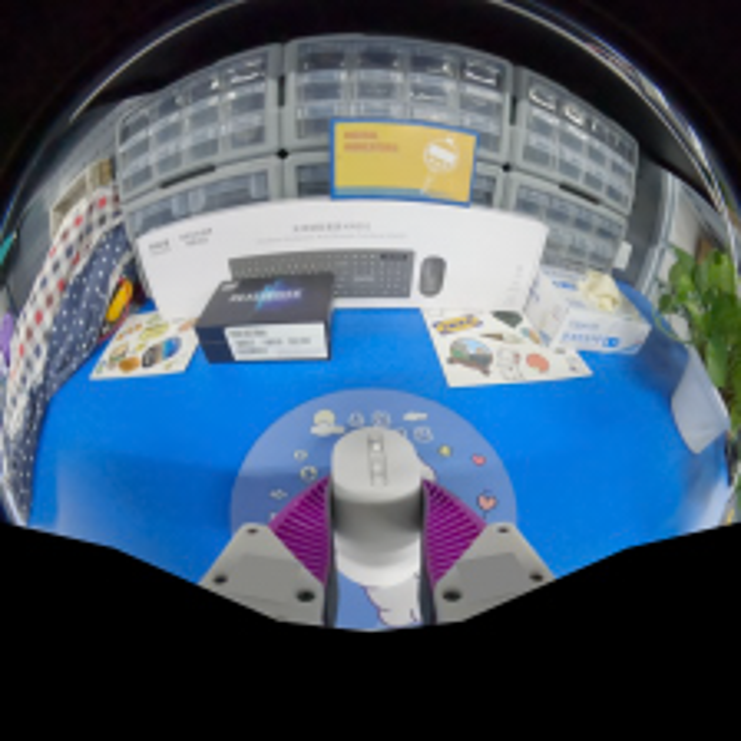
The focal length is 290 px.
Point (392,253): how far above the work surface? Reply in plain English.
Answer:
It's 7.8 cm up.
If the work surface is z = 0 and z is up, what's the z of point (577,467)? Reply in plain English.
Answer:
Its height is 0.0 cm.
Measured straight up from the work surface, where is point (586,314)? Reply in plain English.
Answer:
It's 6.2 cm up.
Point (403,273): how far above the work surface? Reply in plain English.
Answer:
Its height is 5.3 cm.
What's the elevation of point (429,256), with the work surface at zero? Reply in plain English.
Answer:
It's 7.7 cm up.
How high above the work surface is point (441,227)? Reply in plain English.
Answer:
It's 11.3 cm up.
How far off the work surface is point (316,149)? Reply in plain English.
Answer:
Its height is 19.7 cm.
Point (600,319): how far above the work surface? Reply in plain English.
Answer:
It's 5.7 cm up.
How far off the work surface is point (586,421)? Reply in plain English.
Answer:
Its height is 0.0 cm.
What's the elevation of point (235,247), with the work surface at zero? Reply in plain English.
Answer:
Its height is 9.6 cm.
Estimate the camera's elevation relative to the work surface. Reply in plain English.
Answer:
The camera is at 20.8 cm.
